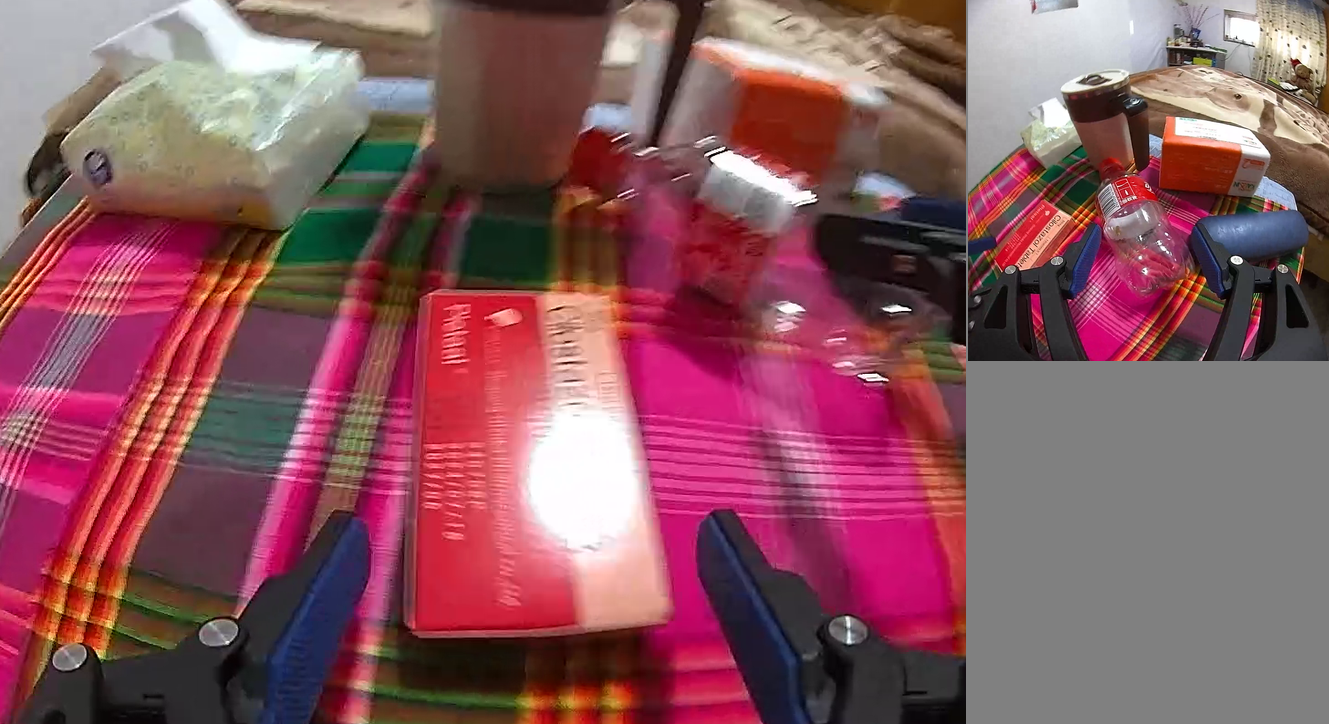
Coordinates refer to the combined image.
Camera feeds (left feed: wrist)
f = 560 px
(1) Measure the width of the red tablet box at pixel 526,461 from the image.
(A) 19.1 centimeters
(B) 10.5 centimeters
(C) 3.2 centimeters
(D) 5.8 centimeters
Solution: (D)
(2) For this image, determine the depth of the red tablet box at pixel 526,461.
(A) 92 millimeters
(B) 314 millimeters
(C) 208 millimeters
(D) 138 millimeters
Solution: (D)
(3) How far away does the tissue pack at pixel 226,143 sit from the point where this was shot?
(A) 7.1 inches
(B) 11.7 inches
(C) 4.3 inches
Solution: (A)
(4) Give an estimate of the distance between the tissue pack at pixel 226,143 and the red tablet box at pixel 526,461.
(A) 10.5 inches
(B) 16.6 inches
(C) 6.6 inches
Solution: (C)
